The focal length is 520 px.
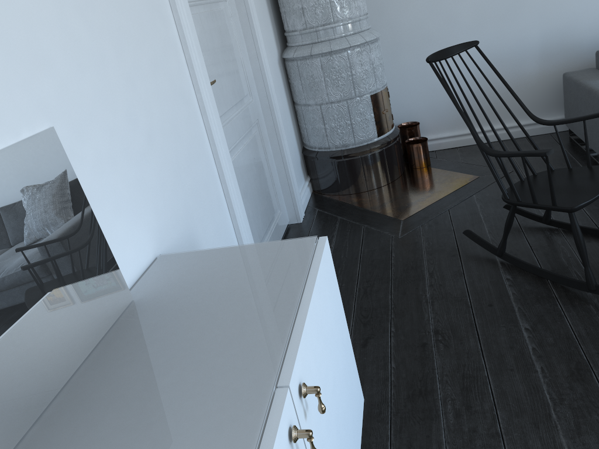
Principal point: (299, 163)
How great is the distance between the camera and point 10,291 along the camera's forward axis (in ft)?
3.39

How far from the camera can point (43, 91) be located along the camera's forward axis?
126 centimetres

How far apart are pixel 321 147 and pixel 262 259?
734 cm

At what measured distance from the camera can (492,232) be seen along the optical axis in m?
2.77

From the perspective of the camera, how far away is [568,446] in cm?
152

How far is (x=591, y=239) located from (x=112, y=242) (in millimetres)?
2221

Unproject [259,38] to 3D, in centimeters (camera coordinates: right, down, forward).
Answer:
(-24, -75, 310)

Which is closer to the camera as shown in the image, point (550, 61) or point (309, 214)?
point (309, 214)

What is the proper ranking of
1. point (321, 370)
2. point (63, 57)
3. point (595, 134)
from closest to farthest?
point (321, 370)
point (63, 57)
point (595, 134)

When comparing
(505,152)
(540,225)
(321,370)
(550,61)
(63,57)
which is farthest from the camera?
(550,61)

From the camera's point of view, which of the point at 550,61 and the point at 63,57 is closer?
the point at 63,57

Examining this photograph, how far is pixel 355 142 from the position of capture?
3.60 metres

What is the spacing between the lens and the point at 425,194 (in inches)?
135

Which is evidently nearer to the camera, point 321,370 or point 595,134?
point 321,370

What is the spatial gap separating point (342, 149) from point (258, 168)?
0.86m

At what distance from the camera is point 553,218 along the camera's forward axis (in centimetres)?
277

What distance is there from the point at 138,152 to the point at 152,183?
0.38 feet

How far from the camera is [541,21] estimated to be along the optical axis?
375 centimetres

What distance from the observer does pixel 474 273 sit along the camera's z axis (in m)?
2.45

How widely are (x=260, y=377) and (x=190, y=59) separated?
830 cm

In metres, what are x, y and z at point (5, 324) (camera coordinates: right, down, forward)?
(-0.57, 0.32, 1.00)

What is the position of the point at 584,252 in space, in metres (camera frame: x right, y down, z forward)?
(1.15, 0.36, 2.08)

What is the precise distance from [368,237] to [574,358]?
135 centimetres
